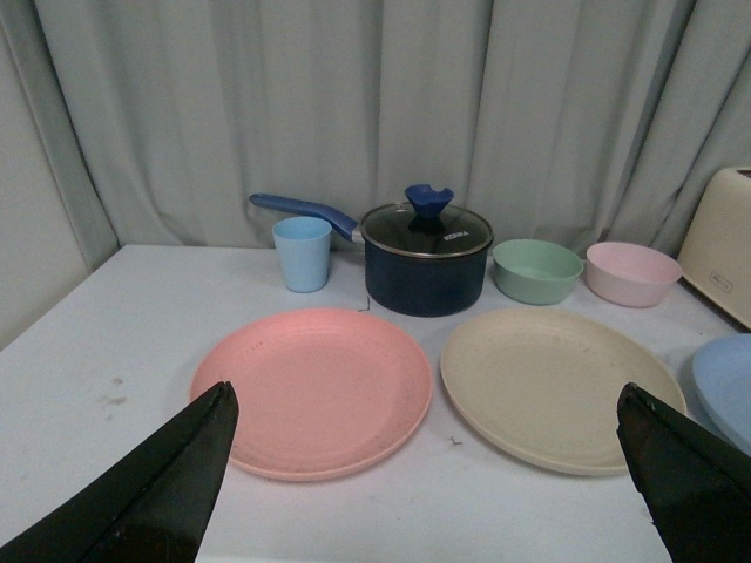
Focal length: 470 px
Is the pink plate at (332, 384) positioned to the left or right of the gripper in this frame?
left
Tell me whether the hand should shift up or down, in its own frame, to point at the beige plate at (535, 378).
down
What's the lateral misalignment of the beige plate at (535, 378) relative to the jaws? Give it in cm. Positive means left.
-15.7
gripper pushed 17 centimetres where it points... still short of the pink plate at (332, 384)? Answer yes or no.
yes
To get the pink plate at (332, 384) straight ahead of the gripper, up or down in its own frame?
down
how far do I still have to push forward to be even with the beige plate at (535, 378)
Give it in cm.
29.2
